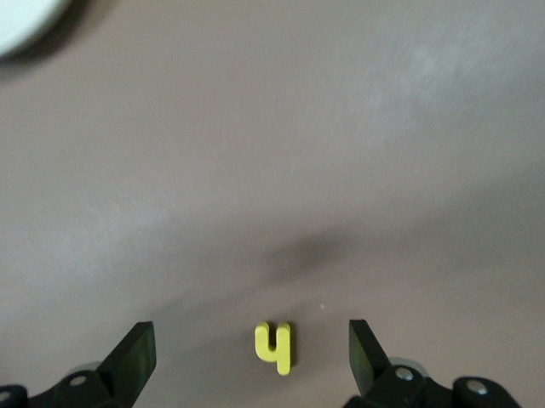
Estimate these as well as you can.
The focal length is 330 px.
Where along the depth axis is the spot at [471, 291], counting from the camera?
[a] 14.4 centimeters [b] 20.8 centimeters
b

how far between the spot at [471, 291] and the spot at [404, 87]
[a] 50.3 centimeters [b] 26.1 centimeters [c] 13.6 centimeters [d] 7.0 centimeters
c

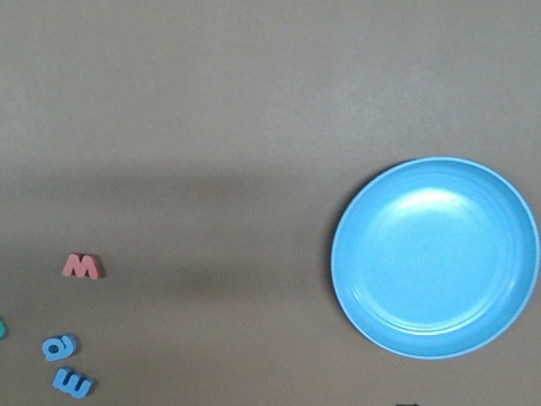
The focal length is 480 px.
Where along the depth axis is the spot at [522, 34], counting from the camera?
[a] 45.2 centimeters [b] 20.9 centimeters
a

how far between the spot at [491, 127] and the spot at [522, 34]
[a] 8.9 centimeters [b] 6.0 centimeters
a

